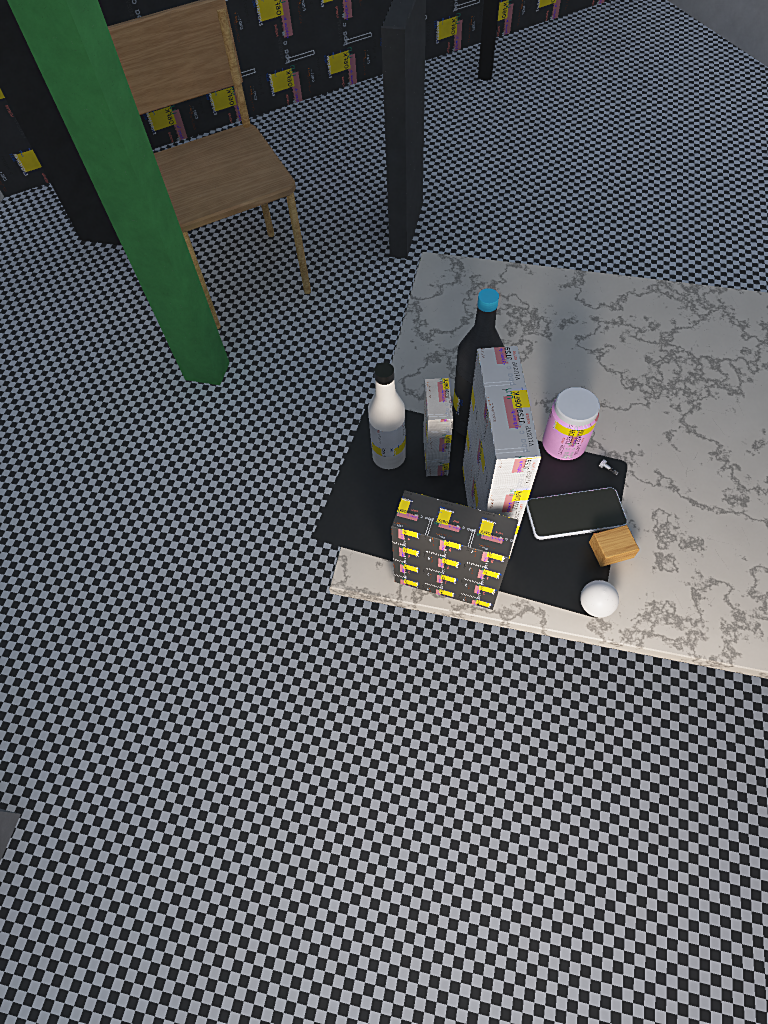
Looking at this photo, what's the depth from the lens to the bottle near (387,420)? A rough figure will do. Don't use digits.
One hundred four centimetres.
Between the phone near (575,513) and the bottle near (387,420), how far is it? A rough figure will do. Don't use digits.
Thirty-six centimetres.
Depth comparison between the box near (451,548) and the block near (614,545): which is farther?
The block.
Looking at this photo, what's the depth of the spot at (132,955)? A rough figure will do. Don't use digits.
One hundred fifty-four centimetres.
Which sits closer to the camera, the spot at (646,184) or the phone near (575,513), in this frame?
The phone near (575,513).
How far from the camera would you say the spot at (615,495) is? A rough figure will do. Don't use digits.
One hundred eleven centimetres.
